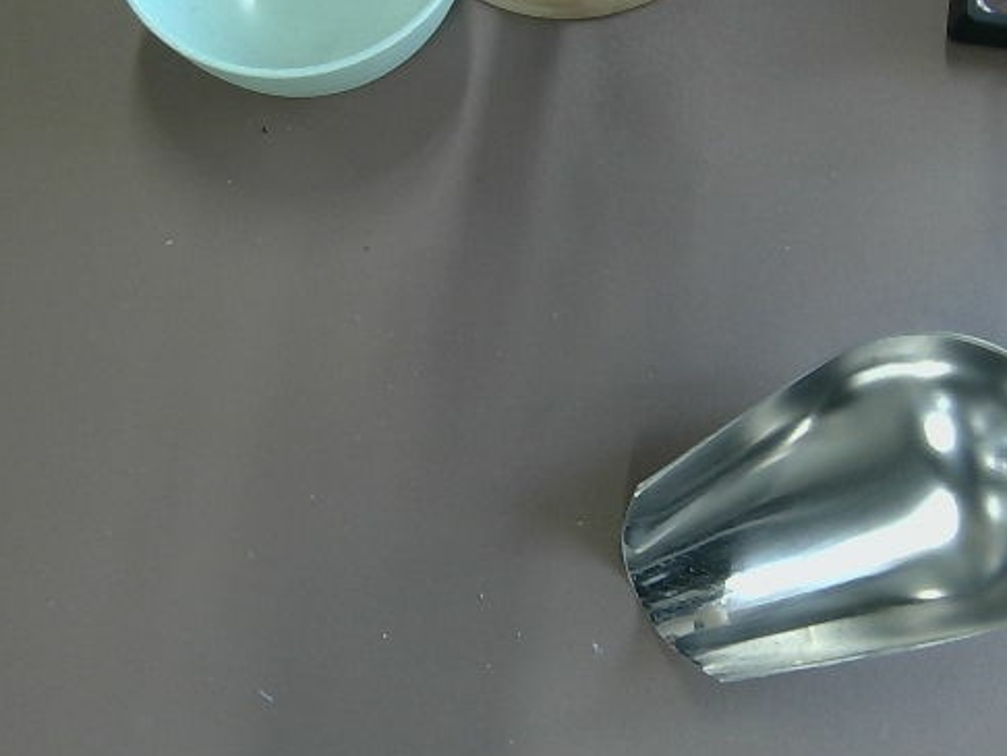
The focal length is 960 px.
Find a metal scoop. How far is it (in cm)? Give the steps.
Position in the image: (894, 506)
Endpoints: (860, 348), (917, 647)
Size in pixels = √((917 - 860)² + (647 - 348)²) = 304 px
Real size ≈ 9.8 cm
Depth = focal length × real size / size in pixels = 960 × 9.8 / 304 = 30.9 cm
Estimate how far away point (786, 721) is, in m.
0.332
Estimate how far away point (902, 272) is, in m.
0.360
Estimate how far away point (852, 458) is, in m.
0.319
